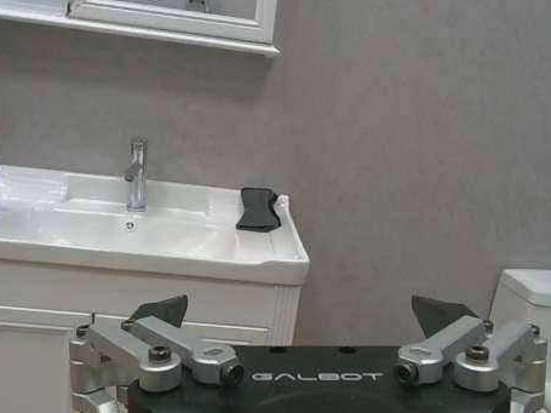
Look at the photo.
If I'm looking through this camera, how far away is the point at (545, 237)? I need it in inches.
53.9in
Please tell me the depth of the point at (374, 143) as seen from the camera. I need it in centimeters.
127.9cm
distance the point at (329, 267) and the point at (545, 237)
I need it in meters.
0.637m
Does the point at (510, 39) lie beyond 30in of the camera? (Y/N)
Y
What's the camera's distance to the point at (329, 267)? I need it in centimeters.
135.4cm
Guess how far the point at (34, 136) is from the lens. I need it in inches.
48.1in
